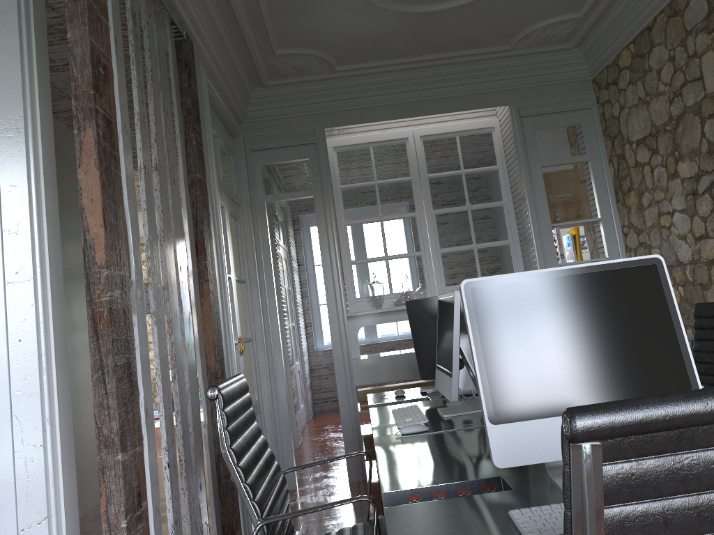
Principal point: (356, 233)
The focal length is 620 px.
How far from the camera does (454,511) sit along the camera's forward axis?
130 cm

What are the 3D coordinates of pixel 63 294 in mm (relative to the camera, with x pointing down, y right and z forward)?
(216, -1034, 2173)

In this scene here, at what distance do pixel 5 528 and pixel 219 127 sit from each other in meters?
2.73

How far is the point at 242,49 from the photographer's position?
4.07 meters

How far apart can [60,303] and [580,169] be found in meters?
4.48

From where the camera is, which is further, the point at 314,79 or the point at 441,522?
the point at 314,79

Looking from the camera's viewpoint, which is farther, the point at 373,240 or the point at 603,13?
the point at 373,240

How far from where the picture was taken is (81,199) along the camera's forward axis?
1828mm

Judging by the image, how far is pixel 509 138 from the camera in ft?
16.3

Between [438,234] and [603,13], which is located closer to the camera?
[603,13]

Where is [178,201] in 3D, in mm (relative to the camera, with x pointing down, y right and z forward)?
(-146, -827, 2867)

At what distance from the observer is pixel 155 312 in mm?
2324

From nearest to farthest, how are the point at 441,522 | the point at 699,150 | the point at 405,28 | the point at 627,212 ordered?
the point at 441,522 → the point at 699,150 → the point at 405,28 → the point at 627,212

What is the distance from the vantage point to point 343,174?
5.16 meters

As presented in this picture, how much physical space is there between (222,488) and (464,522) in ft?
6.63

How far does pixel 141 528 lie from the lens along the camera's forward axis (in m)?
1.81

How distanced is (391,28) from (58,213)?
102 inches

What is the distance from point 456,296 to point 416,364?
2394mm

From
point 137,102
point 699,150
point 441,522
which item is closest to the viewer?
point 441,522

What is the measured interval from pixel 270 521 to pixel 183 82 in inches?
91.1

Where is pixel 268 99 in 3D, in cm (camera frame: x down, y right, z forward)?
(-103, -69, 477)

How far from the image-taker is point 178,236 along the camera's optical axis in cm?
278

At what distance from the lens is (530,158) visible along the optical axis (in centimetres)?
481
